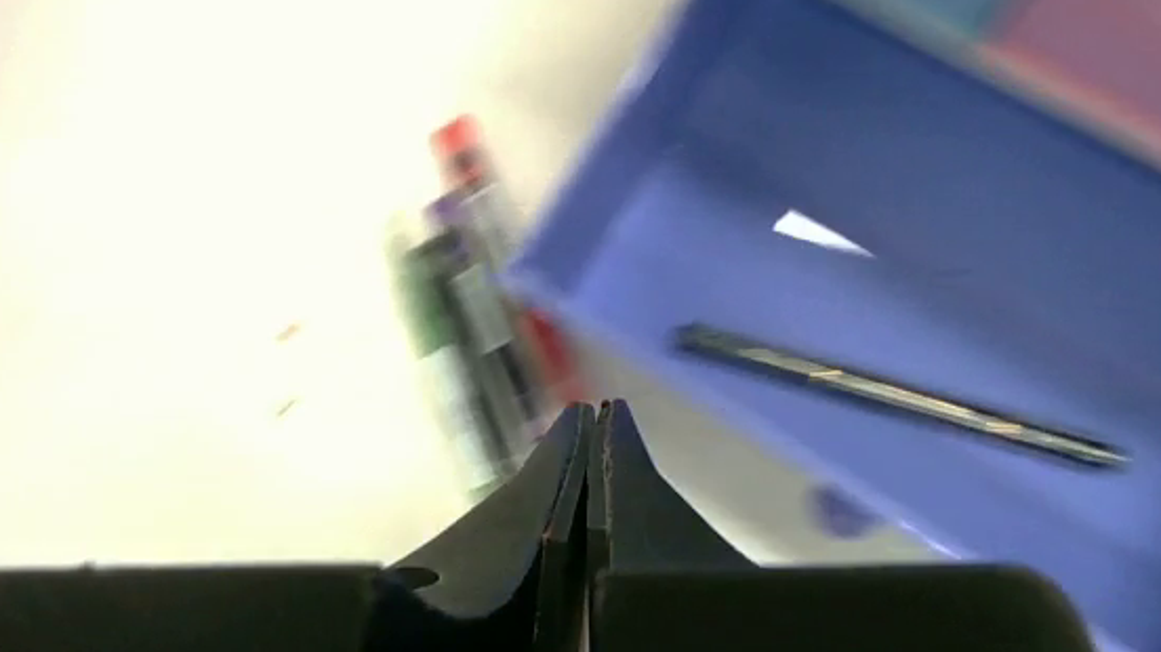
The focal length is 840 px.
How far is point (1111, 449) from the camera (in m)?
0.262
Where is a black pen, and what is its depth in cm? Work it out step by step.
Location: (831, 379)
Opposite edges: (675, 332), (1124, 462)
Apparent span = √((1124 − 675)² + (462 − 332)²) = 467 px
Actual span ≈ 14.9 cm
Depth = focal length × actual span ÷ apparent span = 840 × 14.9 ÷ 467 = 26.8 cm
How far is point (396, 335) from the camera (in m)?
0.293
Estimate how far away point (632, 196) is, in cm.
28.8
